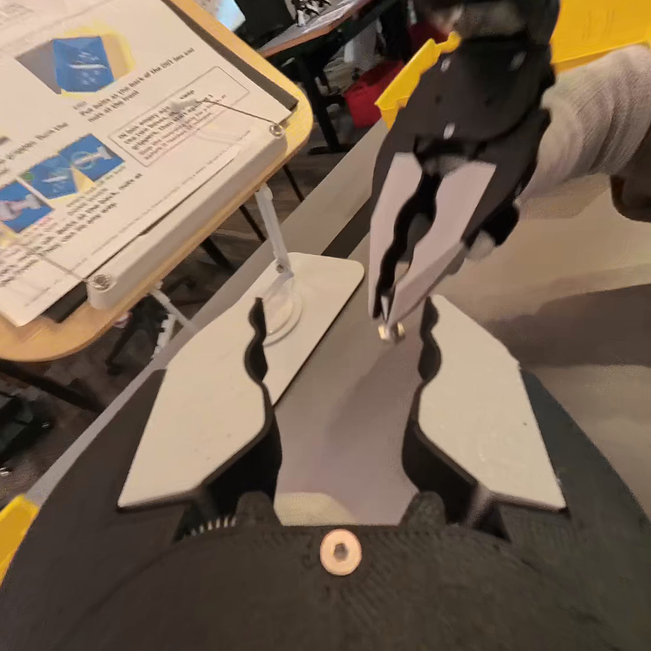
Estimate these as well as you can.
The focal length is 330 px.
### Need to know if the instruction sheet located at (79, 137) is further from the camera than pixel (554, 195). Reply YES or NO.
NO

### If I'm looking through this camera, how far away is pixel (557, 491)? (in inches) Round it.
Approximately 2 in

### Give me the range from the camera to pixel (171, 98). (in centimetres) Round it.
Approximately 30 cm

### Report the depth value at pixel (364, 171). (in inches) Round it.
Approximately 22 in

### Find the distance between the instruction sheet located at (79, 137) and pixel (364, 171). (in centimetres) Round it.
Approximately 41 cm

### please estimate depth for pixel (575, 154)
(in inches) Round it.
Approximately 7 in

